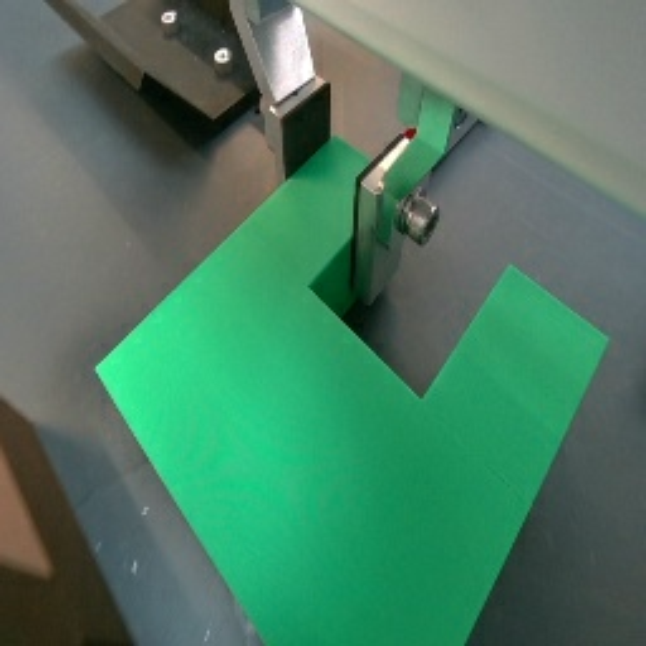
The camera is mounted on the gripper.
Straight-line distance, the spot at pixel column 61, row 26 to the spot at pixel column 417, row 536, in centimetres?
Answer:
~31.2 cm
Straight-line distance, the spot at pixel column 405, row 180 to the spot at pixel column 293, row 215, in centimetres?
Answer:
~3.8 cm
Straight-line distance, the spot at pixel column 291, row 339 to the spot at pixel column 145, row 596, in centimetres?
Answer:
~7.0 cm
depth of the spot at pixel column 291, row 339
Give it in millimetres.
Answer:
~110 mm
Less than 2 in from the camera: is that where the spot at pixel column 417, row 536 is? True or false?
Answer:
false
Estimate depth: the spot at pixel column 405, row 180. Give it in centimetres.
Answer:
~11.0 cm
